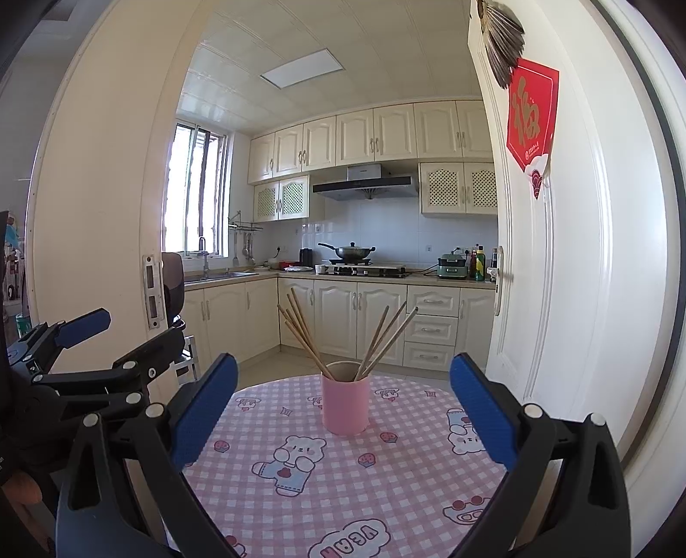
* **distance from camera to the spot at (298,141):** 2.41 m
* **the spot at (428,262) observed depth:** 2.39 m
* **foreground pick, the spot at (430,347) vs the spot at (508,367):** the spot at (508,367)
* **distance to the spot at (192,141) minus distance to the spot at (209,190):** -0.34 m
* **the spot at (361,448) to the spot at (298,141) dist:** 2.68 m
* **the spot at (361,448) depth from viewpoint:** 0.36 m
